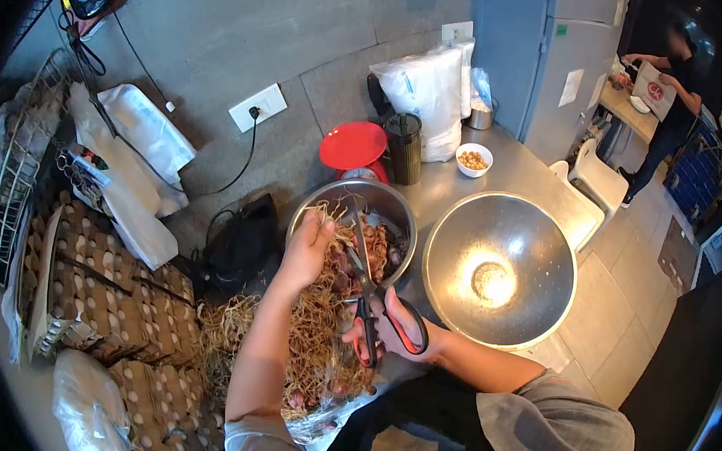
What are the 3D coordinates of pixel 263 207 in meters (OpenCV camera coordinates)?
(-0.259, -0.046, 0.665)

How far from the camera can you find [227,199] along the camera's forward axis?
2.201ft

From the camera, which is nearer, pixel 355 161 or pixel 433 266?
pixel 433 266

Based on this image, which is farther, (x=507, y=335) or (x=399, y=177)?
(x=399, y=177)

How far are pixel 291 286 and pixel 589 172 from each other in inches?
67.68

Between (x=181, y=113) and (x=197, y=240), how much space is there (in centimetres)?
39.7

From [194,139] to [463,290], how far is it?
70.8 cm

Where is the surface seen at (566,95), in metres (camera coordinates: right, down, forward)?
(0.722, -0.459, 0.623)

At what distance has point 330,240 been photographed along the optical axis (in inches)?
14.76

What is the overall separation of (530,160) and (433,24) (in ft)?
1.74

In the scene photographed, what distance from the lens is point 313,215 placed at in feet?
1.20

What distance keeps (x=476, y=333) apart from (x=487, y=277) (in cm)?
15.7

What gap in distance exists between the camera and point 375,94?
2.039ft

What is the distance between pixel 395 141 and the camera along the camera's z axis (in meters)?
0.62

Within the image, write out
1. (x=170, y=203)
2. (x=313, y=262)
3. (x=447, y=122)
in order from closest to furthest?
(x=313, y=262)
(x=170, y=203)
(x=447, y=122)

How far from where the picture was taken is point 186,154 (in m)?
0.42

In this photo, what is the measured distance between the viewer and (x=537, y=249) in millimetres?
518

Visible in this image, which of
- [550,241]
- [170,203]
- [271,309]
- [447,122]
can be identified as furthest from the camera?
[447,122]

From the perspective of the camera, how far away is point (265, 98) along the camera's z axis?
0.51 metres

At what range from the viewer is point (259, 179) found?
0.69m

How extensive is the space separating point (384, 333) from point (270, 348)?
16.4cm

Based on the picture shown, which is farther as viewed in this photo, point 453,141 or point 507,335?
point 453,141

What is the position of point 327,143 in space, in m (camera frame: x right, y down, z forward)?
(-0.084, -0.205, 0.632)
